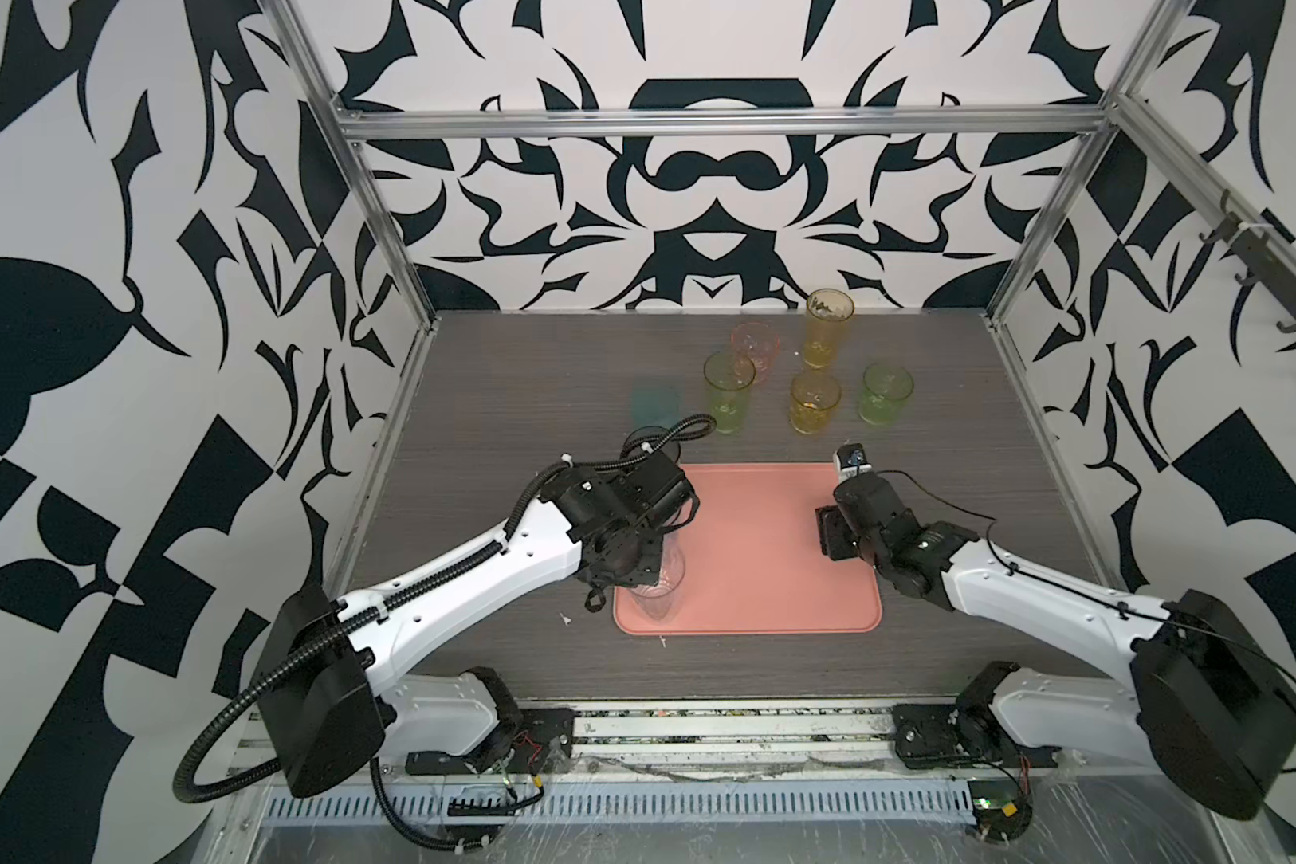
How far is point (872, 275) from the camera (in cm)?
122.6
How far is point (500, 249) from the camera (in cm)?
116.8
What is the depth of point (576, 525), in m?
0.523
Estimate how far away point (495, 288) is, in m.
1.237
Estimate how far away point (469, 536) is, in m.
0.497
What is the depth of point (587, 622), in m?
0.852
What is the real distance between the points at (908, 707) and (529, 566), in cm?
56.8
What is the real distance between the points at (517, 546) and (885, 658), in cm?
58.5
